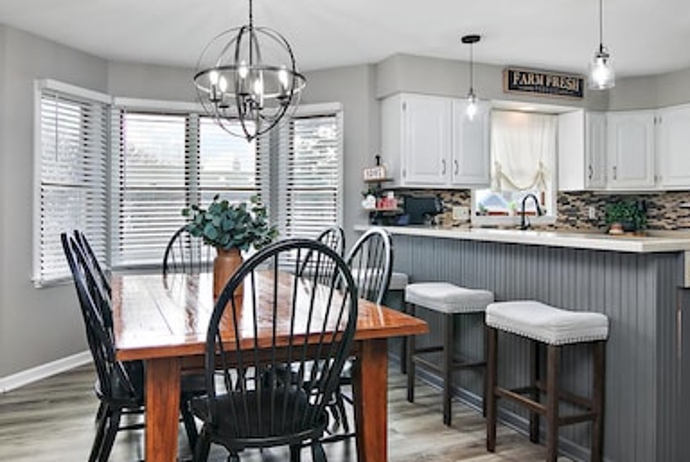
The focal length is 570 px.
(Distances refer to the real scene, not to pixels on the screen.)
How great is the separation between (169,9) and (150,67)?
1419 millimetres

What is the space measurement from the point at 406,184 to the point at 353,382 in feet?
9.29

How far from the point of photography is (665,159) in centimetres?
574

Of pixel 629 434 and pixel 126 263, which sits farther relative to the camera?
pixel 126 263

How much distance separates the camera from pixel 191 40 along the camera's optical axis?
4.23 metres

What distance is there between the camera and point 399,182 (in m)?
4.93

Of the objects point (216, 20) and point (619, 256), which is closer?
point (619, 256)

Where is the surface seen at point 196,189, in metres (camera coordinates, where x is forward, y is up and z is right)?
(5.05, 0.37, -1.34)

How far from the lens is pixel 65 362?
14.1 ft

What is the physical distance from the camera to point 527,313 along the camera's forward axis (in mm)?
2746

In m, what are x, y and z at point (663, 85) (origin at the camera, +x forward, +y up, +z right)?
(5.79, 1.41, 3.06)

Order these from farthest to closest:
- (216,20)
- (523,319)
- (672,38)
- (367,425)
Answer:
1. (672,38)
2. (216,20)
3. (523,319)
4. (367,425)

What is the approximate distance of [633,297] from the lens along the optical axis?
2.59 meters

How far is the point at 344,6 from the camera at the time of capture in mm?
3654

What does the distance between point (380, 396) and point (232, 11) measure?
2681 mm

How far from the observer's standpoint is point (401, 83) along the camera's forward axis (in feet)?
16.0

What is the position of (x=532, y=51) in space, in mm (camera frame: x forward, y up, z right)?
(4848, 1483, 1533)

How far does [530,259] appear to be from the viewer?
127 inches

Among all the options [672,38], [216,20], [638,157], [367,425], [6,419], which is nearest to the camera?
[367,425]

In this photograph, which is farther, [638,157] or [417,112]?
[638,157]

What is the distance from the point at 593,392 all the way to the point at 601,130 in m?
3.89

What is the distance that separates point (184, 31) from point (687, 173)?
4.63 meters

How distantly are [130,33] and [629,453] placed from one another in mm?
3967
